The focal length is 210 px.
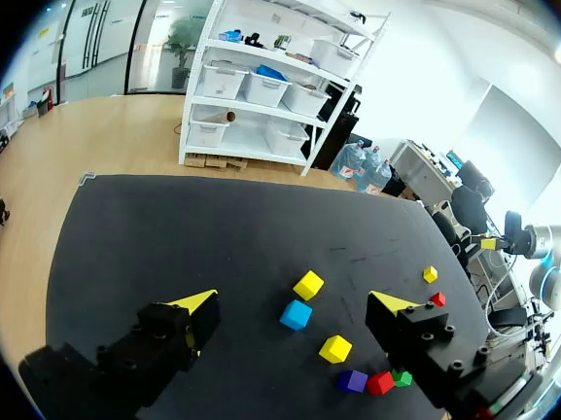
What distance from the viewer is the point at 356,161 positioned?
2.056m

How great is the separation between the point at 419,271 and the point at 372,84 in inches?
83.70

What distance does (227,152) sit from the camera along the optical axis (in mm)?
1535

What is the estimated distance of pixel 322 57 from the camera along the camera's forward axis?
113.8 cm

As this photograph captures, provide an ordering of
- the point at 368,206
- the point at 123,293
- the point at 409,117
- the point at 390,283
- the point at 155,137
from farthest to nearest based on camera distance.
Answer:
the point at 409,117
the point at 155,137
the point at 368,206
the point at 390,283
the point at 123,293

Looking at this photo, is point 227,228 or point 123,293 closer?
point 123,293

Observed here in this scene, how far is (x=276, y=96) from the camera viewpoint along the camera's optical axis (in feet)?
4.308

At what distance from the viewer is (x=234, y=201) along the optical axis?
1.279ft

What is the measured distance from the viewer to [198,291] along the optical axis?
0.250 metres

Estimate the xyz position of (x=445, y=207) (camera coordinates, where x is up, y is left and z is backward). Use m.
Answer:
(0.045, -1.609, -1.524)

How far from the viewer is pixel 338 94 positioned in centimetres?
153.4

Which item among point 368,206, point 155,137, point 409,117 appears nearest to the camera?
point 368,206

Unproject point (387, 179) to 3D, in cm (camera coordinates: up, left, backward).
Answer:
(34.0, -113.8, -196.6)

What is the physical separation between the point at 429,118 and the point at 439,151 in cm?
74.9

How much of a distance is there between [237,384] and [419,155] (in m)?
2.850

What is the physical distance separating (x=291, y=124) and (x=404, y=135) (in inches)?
68.38

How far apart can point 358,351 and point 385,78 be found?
246.0cm

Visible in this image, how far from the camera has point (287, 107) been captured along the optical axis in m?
1.497

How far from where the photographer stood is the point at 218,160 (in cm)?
158.4

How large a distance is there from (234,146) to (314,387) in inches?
64.76

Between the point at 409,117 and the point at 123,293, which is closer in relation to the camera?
the point at 123,293

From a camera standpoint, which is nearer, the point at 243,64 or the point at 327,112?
the point at 243,64

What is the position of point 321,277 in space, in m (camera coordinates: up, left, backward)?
(-0.118, -0.071, -0.339)
